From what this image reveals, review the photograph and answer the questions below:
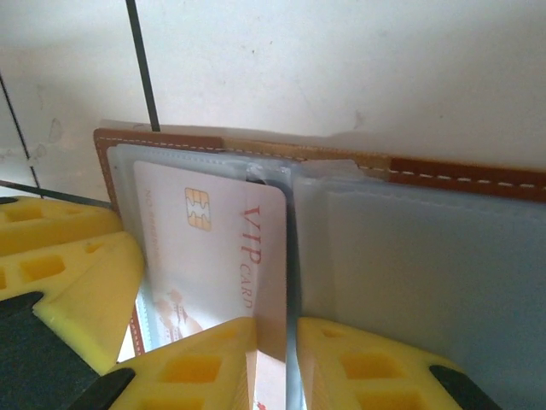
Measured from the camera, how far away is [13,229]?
104 mm

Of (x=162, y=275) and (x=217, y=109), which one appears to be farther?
(x=162, y=275)

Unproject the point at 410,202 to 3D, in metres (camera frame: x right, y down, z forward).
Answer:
(0.027, -0.001, 0.065)

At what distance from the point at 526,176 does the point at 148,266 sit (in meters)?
0.109

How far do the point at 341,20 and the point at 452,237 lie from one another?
0.150ft

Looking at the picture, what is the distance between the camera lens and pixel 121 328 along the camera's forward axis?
4.06 inches

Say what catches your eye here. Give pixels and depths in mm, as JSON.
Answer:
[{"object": "credit card", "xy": [217, 248], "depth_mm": 93}]

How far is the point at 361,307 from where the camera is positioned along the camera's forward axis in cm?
7.7

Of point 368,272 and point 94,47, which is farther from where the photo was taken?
point 94,47

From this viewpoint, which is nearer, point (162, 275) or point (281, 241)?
point (281, 241)

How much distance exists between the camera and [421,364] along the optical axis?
63mm

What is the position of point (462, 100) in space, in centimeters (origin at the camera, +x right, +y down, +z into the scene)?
(3.2, -1.8, 5.7)

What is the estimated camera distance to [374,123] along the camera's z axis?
66mm

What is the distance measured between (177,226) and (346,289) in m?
0.053

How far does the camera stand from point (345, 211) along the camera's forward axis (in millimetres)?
71

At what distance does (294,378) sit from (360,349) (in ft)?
0.106

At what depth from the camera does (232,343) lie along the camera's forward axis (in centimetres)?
7.3

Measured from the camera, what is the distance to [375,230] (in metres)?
0.070
